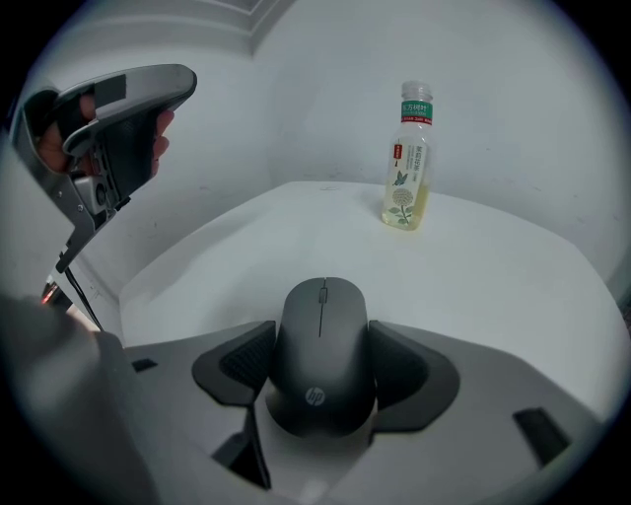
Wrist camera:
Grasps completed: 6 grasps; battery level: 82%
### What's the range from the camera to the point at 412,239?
About 20.7 cm.

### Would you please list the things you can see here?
There is a computer mouse, a drink bottle, a white table, gripper jaws and a hand holding a device.

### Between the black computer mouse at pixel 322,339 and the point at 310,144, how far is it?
About 73.7 cm.

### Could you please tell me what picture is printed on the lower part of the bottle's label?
A flower with leaves.

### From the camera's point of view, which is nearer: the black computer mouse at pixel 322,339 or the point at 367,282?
The black computer mouse at pixel 322,339.

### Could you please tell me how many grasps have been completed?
6 grasps.

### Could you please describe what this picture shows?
A gripper holds a dark computer mouse above a white table with a drink bottle on it, while a hand holds another device at the left.

